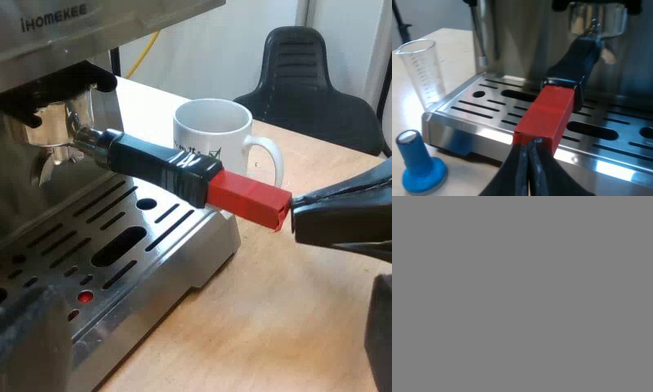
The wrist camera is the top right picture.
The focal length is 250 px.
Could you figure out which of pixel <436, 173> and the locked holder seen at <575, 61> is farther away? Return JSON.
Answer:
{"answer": "pixel <436, 173>"}
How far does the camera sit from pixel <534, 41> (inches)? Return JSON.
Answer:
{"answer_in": 12.9}
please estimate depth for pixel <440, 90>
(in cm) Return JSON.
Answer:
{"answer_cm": 41.3}
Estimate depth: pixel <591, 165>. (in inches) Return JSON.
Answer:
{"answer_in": 9.3}
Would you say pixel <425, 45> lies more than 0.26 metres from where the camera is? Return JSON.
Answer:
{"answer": true}
